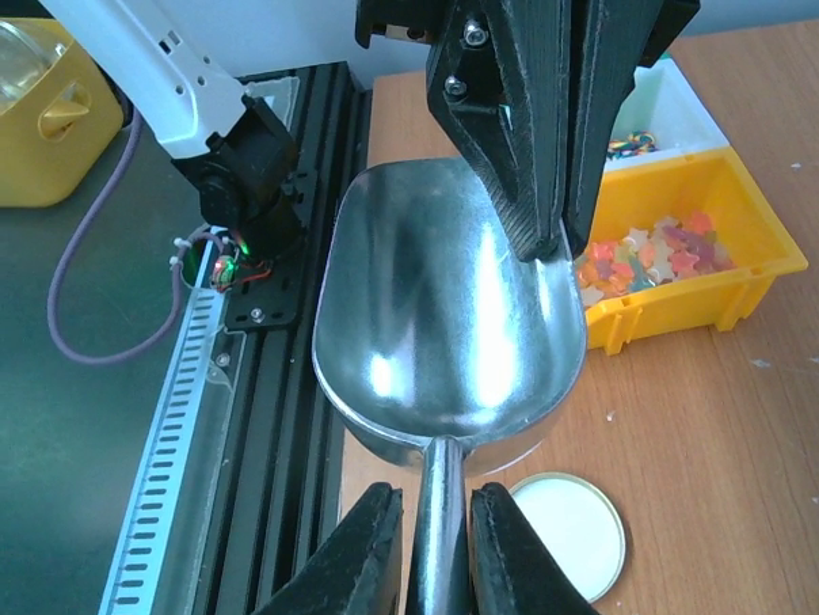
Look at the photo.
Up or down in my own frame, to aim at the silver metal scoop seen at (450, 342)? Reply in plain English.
Move up in the image.
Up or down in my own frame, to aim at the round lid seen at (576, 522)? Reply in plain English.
Move down in the image.
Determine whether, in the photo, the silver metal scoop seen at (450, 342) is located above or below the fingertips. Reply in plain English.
The silver metal scoop seen at (450, 342) appears above the fingertips in the photo.
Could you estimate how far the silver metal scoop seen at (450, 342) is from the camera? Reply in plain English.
Roughly 12.4 cm.
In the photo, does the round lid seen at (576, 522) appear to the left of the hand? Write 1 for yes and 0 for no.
0
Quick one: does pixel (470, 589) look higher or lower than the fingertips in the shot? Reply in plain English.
Pixel (470, 589) is lower in the shot.
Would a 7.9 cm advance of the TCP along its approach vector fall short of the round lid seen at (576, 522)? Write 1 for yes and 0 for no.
1
